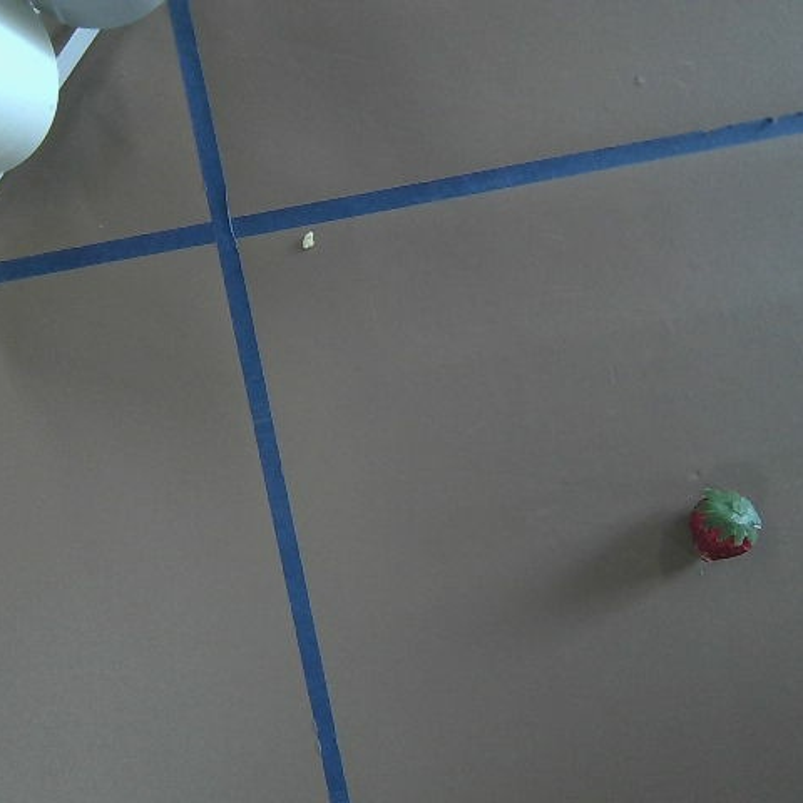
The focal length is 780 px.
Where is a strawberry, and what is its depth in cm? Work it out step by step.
Location: (723, 522)
Edge pixels: (720, 490), (731, 556)
Size in pixels = sqrt((731 - 720)**2 + (556 - 490)**2) = 67 px
Actual size ~ 3.1 cm
Distance = focal length * actual size / size in pixels = 780 * 3.1 / 67 = 36.1 cm
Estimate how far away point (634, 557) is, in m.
0.39
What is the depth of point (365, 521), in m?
0.39
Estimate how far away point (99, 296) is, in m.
0.37
